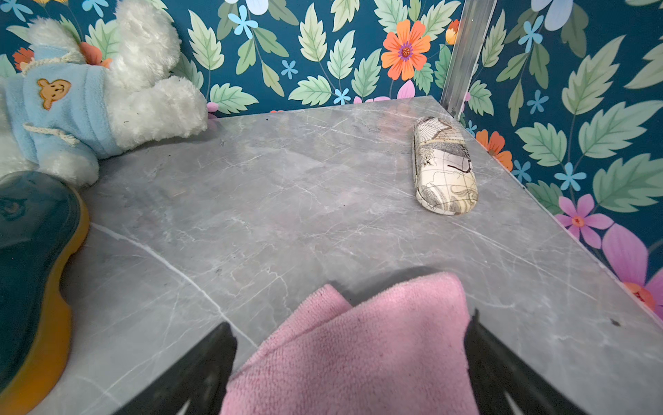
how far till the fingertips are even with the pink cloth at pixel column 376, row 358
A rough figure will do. About 2 centimeters, forward only.
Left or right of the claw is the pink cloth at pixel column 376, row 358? The pink cloth at pixel column 376, row 358? right.
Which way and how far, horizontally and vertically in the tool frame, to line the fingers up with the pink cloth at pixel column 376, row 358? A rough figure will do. It's 2 centimeters to the right and 5 centimeters down in the gripper's frame.
